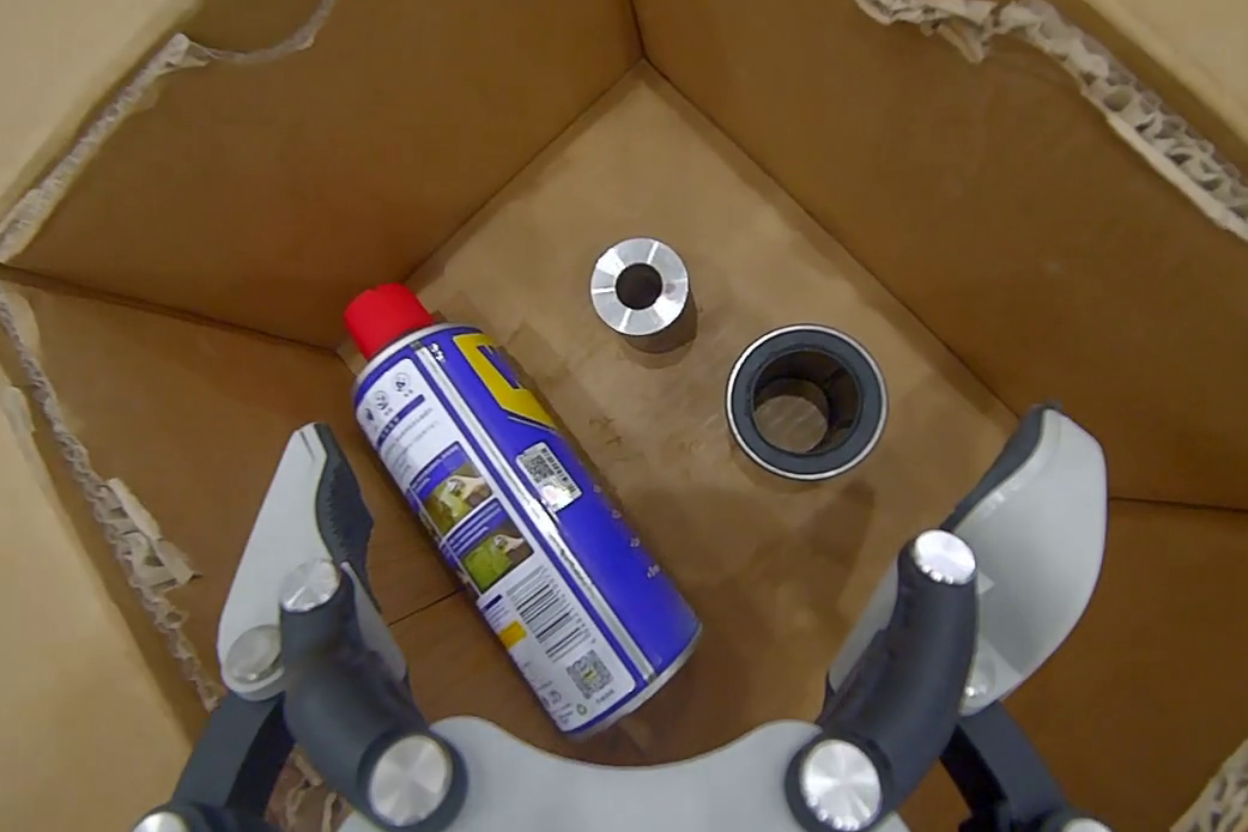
Of the cardboard box at x=922, y=175 and the blue spray can at x=520, y=509, the shallower in depth is the cardboard box.
The z-distance from the camera to the silver metal sleeve at x=640, y=290 is 23 centimetres.
The real width of the blue spray can at x=520, y=509 is roughly 6 centimetres.
End to end, the blue spray can at x=520, y=509 spans about 19 centimetres.
